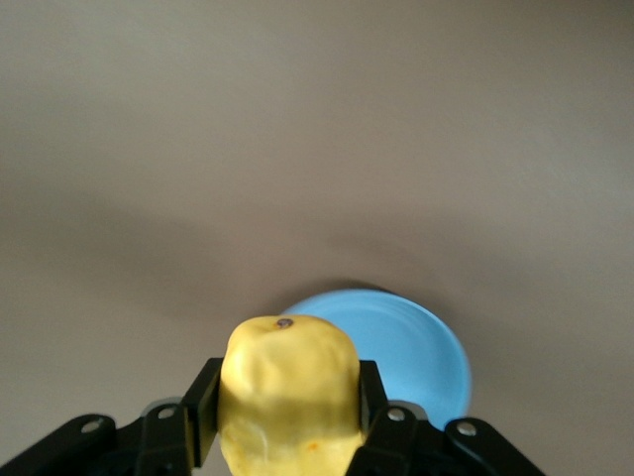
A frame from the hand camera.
Operator: What is the distance between the surface at (82, 154) and the surface at (352, 95), measured point to point (mm)? Reply in plain English.
Robot: Around 221 mm, point to point.
Operator: Give me the direct distance from the surface at (447, 152) to the surface at (438, 23). In mm, please. Reply in plain English.
Robot: It's about 95 mm.
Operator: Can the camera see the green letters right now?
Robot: nope
